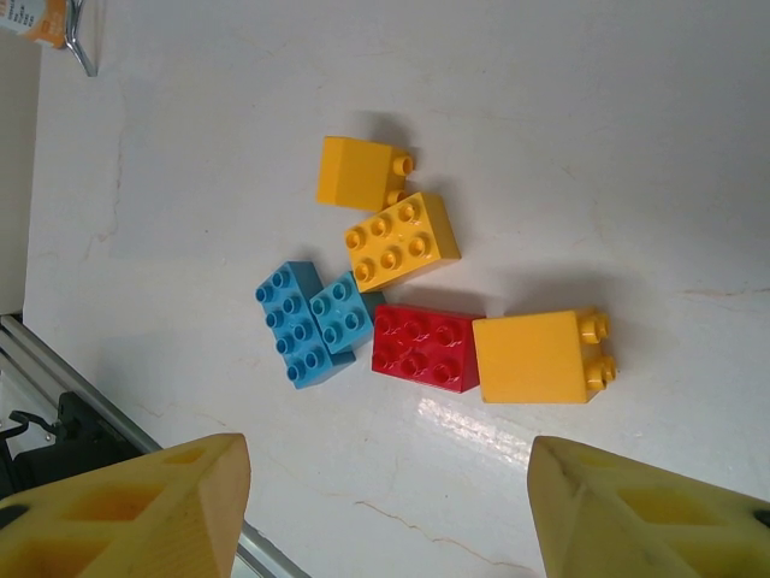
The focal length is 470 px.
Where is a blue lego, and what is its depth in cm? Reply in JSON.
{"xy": [284, 295], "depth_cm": 26.0}
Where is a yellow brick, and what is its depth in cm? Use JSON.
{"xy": [365, 174], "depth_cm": 22.1}
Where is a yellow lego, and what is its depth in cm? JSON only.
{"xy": [544, 358], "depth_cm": 16.5}
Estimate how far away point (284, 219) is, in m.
0.286
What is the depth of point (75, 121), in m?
0.456
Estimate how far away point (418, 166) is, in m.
0.230
